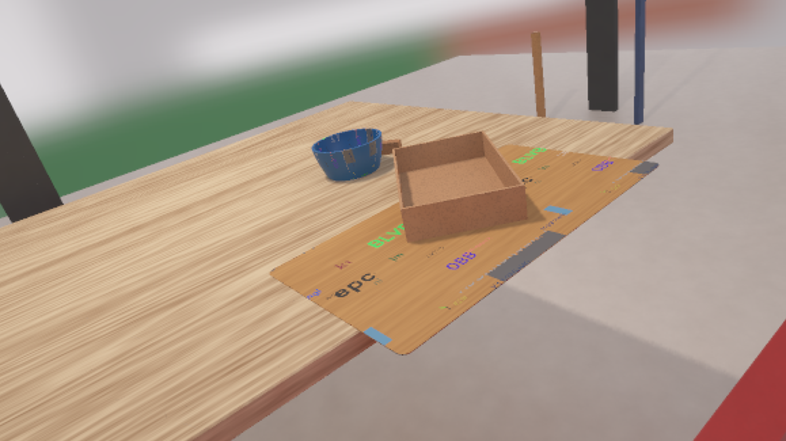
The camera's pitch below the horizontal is 25 degrees.
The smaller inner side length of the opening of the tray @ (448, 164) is 157 millimeters.
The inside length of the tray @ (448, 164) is 261 millimeters.
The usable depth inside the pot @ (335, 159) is 59 millimeters.
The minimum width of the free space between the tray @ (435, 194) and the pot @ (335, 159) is 48 millimeters.
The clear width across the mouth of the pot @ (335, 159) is 128 millimeters.
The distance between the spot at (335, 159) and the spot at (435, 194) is 222 millimeters.
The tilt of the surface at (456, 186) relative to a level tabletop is 0 degrees.
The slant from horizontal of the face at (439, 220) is 90 degrees.
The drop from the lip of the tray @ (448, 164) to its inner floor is 46 millimeters.
